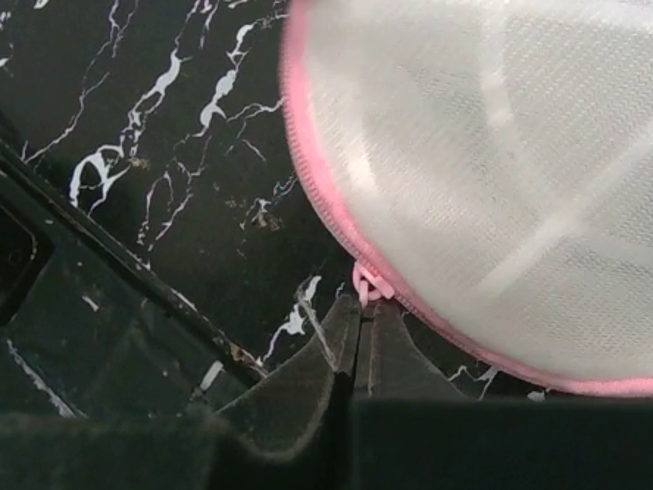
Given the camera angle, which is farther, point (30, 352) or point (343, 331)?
point (30, 352)

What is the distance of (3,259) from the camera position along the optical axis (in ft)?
1.100

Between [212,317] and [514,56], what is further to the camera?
[212,317]

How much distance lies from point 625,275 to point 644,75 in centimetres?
3.7

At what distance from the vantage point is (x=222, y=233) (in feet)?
0.947

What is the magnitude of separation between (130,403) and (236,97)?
14.6 centimetres

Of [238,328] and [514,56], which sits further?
[238,328]

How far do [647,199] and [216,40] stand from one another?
24.4 centimetres

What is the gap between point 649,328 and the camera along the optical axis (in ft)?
0.387

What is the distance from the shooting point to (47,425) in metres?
0.035

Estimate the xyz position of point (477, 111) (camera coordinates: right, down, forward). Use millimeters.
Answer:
(29, -25, 119)

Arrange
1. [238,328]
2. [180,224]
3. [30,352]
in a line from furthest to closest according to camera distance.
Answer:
1. [30,352]
2. [180,224]
3. [238,328]

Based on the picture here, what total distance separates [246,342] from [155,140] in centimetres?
11.0

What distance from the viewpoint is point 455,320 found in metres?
0.130

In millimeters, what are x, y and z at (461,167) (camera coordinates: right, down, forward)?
(26, -15, 122)

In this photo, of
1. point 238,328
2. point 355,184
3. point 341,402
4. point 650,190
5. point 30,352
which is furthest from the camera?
point 30,352

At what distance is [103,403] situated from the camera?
0.301m

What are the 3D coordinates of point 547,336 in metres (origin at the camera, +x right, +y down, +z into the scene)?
(0.045, 0.018, 0.124)

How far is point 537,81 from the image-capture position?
11.3 cm

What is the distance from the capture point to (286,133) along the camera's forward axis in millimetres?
284

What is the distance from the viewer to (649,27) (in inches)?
4.10

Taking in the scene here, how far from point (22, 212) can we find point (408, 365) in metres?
0.297

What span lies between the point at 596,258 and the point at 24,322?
0.964ft
